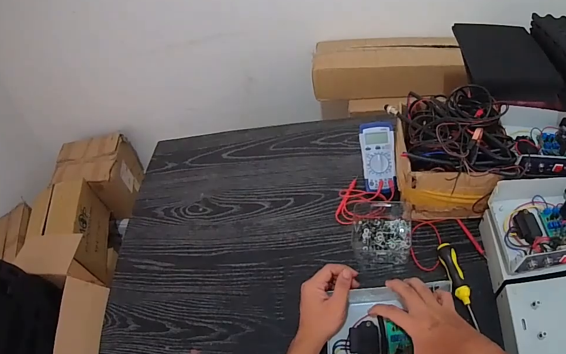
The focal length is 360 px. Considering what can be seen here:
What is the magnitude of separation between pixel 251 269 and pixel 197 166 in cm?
31.9

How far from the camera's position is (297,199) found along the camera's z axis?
729 millimetres

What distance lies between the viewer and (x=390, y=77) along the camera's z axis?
3.195 ft

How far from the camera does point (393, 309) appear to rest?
1.480 feet

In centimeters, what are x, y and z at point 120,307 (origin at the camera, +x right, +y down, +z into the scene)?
(-34.1, 25.2, 63.7)

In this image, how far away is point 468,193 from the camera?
55.2 centimetres

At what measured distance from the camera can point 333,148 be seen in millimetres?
814

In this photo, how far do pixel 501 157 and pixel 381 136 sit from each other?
241 mm

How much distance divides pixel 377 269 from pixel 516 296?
24.3 cm

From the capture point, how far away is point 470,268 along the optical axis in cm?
53.9

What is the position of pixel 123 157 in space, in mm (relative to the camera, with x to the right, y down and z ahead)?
(-718, -81, 1486)

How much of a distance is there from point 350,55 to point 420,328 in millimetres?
838

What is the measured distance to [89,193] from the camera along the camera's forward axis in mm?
1350

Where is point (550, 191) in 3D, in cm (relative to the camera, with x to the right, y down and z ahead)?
(46.5, 2.7, 50.1)

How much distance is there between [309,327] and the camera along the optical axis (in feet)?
1.62

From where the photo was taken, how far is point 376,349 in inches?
19.35

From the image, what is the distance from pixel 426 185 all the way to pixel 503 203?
0.460 ft

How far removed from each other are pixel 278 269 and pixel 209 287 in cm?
13.6
